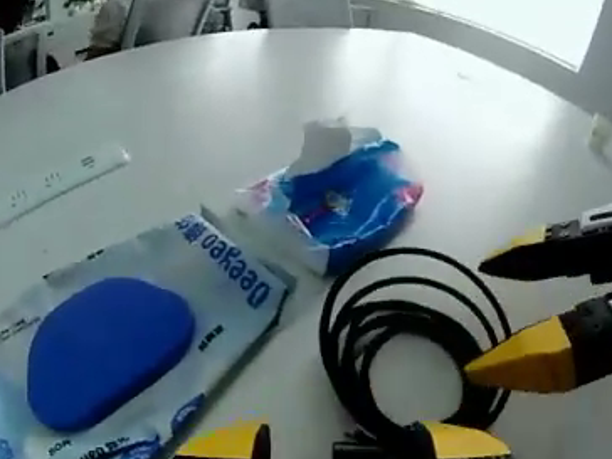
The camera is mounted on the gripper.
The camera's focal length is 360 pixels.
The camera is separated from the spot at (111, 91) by 48.8 centimeters.
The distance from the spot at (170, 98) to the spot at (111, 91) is 14.4 centimeters.
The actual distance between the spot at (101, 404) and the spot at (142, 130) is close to 31.9 centimeters.
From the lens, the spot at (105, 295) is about 19.1 centimeters away.
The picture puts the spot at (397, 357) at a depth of 18.2 centimeters.
